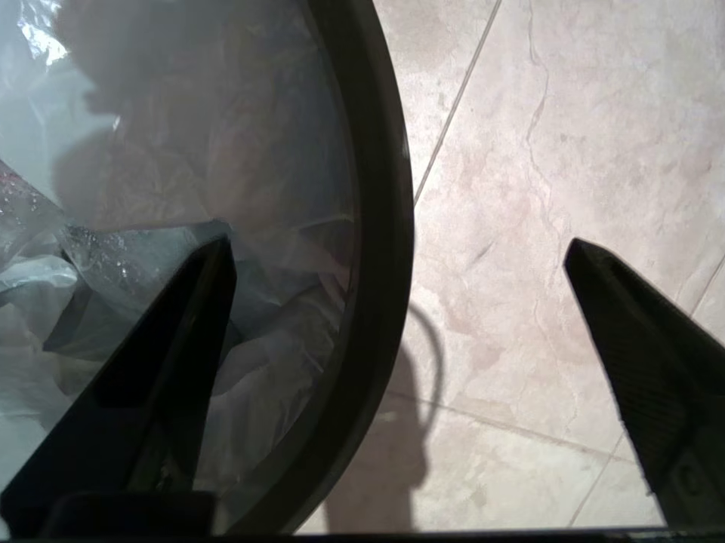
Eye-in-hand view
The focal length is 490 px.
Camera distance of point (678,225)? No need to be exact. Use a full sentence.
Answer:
Point (678,225) appears at a camera distance of 0.44 metres.
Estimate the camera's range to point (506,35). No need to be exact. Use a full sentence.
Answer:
Point (506,35) is at a depth of 0.37 metres.
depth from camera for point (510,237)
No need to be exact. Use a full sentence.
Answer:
From where the picture was taken, point (510,237) is about 0.43 metres away.
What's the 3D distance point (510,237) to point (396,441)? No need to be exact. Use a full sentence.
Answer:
distance from point (510,237) to point (396,441) is roughly 0.22 metres
